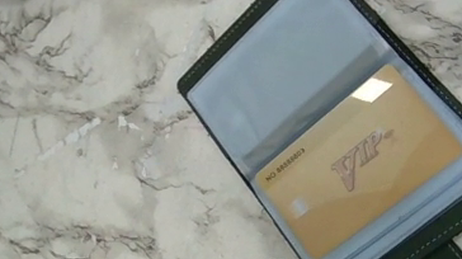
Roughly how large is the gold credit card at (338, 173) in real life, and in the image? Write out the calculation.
True size: about 8.4 cm
Edges: (283, 215), (429, 106)
Apparent size = sqrt((429 - 283)^2 + (215 - 106)^2) = 182 px
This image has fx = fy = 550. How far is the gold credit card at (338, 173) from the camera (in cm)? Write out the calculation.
Distance = focal length * true size / apparent size = 550 * 8.4 / 182 = 25.4 cm
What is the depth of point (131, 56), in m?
0.343
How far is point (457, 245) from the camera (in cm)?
24.7
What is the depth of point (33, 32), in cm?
38.7
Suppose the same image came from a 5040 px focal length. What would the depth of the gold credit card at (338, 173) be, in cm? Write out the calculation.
Distance = focal length * true size / apparent size = 5040 * 8.4 / 182 = 232.6 cm
